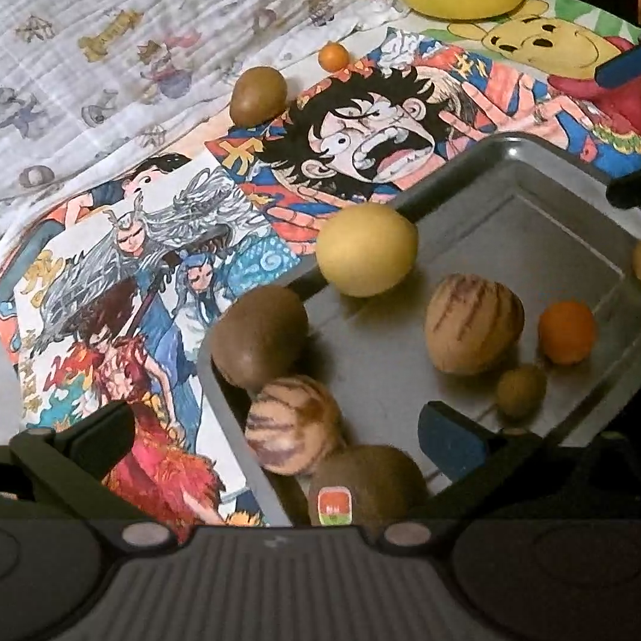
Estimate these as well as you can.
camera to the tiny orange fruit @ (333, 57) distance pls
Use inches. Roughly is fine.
17 inches

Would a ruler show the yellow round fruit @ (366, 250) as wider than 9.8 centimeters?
nope

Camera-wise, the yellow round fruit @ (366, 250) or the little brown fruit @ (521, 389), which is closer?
the little brown fruit

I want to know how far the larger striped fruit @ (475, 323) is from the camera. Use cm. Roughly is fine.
20 centimeters

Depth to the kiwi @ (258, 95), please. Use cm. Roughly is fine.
41 centimeters

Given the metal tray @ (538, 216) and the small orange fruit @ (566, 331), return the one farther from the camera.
the metal tray

